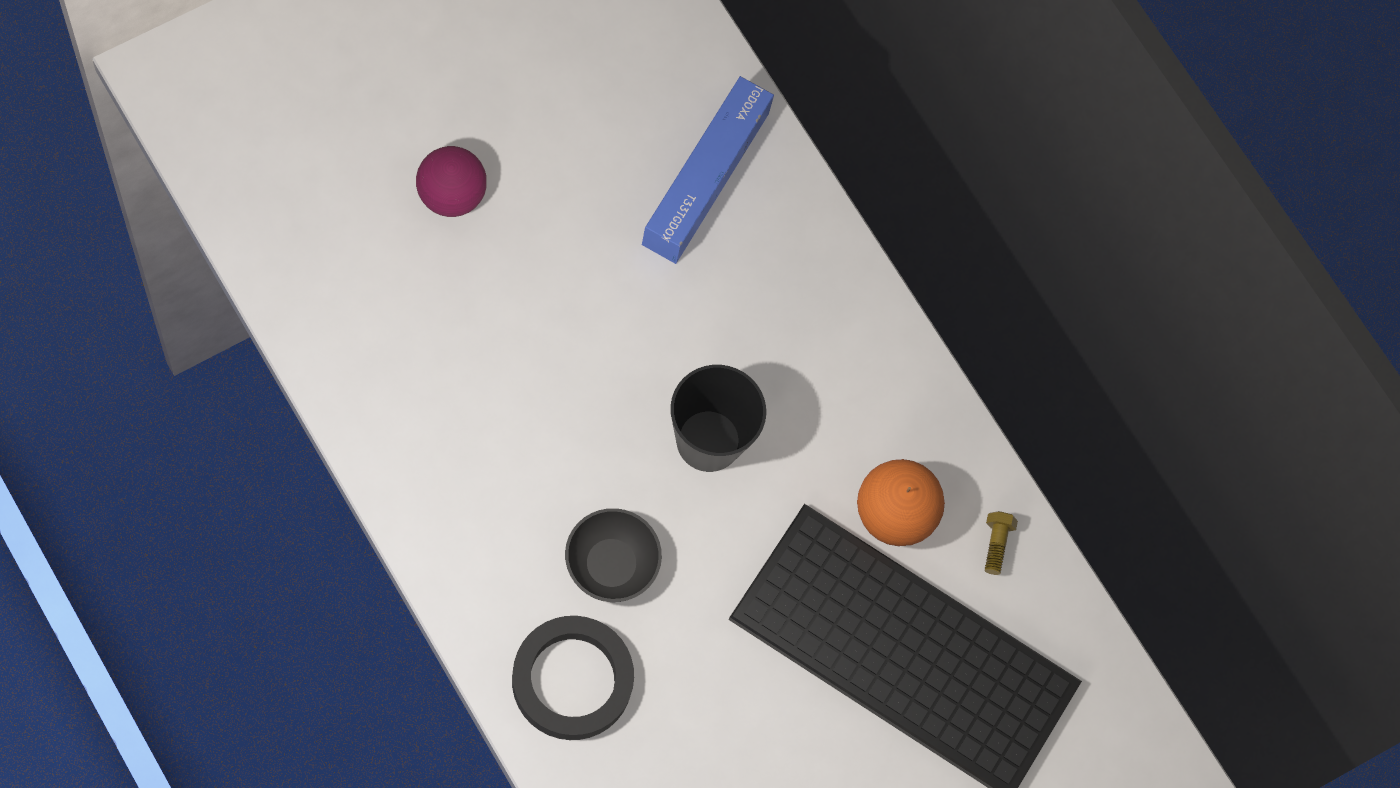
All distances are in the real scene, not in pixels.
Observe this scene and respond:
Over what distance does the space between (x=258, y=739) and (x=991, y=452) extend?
3.887 feet

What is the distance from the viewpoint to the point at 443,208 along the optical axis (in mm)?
2456

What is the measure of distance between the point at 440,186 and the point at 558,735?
52.1 centimetres

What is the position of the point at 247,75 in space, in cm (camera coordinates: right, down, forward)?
(-43.5, -30.6, 252.6)

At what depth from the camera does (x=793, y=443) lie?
96.80 inches

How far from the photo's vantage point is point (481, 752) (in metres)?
3.27

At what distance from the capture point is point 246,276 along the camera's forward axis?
8.074ft

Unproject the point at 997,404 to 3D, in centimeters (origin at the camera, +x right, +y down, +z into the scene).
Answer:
(34.4, 1.2, 303.5)

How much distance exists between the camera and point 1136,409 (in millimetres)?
2682

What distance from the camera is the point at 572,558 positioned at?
2384mm

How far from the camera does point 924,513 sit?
7.801 ft

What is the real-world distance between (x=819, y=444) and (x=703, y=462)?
0.13 meters

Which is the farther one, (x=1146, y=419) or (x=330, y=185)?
(x=1146, y=419)

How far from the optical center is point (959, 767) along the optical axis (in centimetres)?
236.7

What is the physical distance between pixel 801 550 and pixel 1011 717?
243mm

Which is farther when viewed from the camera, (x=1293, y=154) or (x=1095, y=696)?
(x=1293, y=154)
